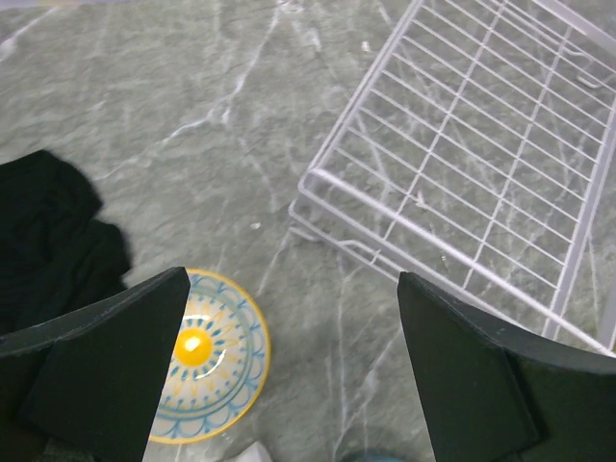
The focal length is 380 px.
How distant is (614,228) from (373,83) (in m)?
0.333

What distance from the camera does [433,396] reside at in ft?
0.357

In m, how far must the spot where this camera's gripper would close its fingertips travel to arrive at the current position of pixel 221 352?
0.201

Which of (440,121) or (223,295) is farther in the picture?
(440,121)

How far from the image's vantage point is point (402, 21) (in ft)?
1.508

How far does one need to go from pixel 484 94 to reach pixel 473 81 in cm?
2.2

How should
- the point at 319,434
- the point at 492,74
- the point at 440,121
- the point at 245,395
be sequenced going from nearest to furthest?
the point at 245,395 < the point at 319,434 < the point at 440,121 < the point at 492,74

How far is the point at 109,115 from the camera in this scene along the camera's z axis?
1.191 ft

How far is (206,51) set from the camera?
0.400 meters

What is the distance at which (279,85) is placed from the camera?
406 mm

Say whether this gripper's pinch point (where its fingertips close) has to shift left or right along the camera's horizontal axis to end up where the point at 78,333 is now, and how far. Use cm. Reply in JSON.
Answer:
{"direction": "left", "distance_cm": 4.3}

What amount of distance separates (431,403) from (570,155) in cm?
47.2

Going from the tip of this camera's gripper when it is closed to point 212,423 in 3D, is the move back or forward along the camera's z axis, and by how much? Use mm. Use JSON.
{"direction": "forward", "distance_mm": 123}

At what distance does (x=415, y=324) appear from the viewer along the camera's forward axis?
0.127 meters

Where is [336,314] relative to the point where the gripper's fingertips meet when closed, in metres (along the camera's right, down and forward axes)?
(0.034, 0.059, 0.207)

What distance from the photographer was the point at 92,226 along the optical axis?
31.6 centimetres

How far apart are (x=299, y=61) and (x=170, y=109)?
0.151 meters

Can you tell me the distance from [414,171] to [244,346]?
25.3cm

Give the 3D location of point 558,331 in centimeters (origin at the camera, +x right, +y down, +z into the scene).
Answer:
(26.6, 10.4, 39.4)

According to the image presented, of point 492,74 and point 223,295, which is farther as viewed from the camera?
point 492,74

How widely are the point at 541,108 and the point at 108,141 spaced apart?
501mm

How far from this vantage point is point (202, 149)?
1.221 ft

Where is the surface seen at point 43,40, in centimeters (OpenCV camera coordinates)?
(-26.0, -19.1, 36.9)

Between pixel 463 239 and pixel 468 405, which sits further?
pixel 463 239

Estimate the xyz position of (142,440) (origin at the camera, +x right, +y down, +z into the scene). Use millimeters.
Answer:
(-49, 62, 111)

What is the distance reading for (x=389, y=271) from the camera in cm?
37.7

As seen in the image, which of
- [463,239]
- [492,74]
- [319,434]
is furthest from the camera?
[492,74]
